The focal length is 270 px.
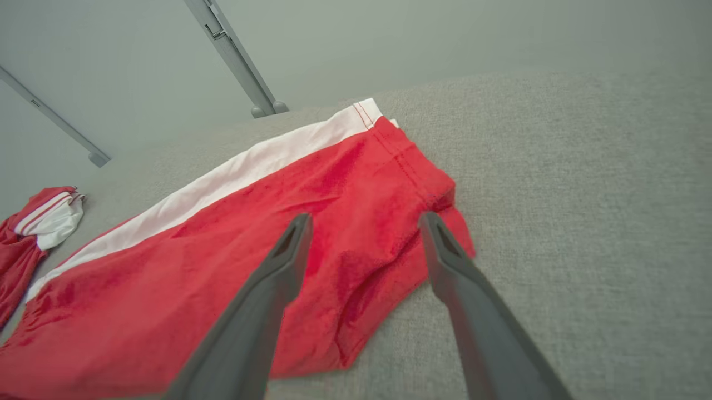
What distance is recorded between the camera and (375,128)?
0.697 ft

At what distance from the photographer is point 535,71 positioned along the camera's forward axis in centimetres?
23.4

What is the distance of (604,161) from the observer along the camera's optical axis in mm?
153

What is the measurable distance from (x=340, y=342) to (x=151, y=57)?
0.838 m

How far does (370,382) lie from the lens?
12.2 cm

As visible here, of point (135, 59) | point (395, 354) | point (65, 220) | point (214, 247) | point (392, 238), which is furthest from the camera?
point (135, 59)

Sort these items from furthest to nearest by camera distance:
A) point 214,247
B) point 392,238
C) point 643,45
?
point 643,45 > point 214,247 > point 392,238

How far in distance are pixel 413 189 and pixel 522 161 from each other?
0.236 feet

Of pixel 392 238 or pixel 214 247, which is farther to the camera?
pixel 214 247

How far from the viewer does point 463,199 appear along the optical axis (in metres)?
0.166

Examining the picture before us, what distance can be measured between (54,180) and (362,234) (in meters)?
1.328

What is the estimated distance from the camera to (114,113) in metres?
0.854

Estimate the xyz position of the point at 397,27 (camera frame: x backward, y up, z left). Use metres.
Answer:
(-0.490, 0.310, -0.078)

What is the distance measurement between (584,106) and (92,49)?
3.339ft

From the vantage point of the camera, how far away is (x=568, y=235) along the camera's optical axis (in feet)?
0.437

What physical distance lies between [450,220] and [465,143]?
0.074 m

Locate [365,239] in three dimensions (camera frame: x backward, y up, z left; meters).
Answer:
(-0.143, -0.021, -0.006)

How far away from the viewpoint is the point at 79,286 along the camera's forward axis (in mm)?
177

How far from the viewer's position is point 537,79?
22.5 centimetres

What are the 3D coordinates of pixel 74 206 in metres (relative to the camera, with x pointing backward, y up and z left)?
(-0.347, -0.010, 0.370)

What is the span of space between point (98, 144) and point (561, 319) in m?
1.424

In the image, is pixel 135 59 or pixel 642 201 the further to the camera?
pixel 135 59
